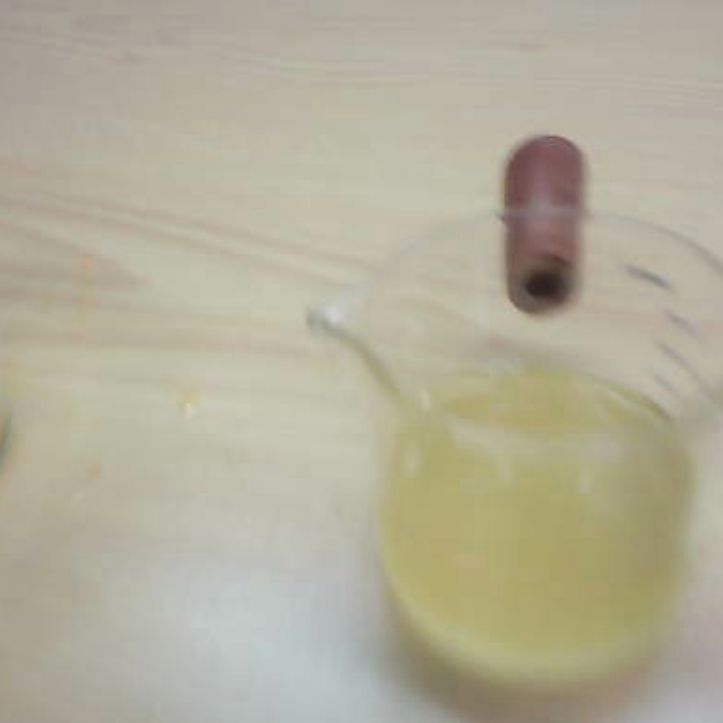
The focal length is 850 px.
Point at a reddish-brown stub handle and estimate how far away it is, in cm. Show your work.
Position in the image: (546, 169)
Opposite edges: (507, 224), (578, 224)
Span in pixels = 578 - 507 = 71 px
True span ≈ 1.5 cm
Distance = focal length × true span / span in pixels = 850 × 1.5 / 71 = 18.0 cm
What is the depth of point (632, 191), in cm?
25.9
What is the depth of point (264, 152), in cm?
29.6
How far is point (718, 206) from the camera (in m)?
0.249
